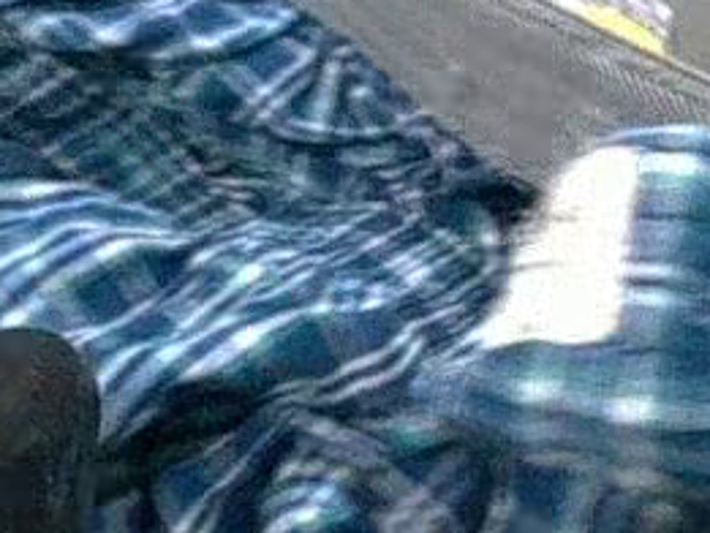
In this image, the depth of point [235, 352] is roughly 187 millimetres.
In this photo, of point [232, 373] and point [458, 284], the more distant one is point [458, 284].
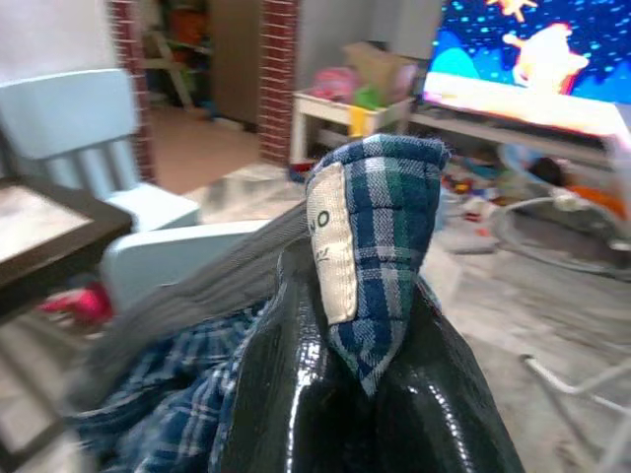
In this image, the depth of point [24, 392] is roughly 927 millimetres.
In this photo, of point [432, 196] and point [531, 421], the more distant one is point [531, 421].
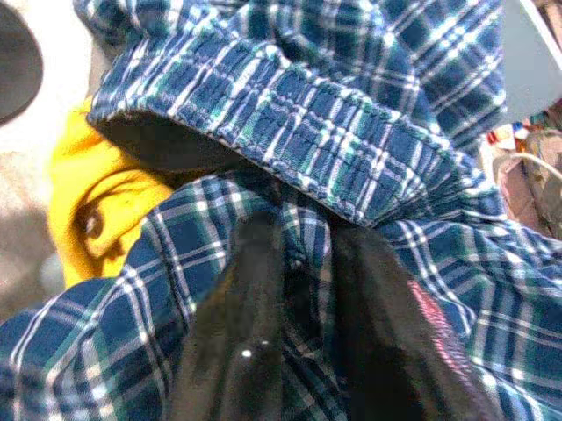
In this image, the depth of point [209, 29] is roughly 87 millimetres.
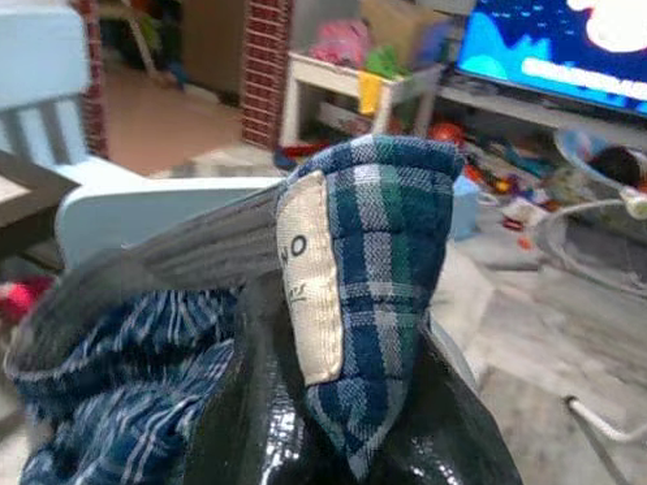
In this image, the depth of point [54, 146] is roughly 1201 millimetres.
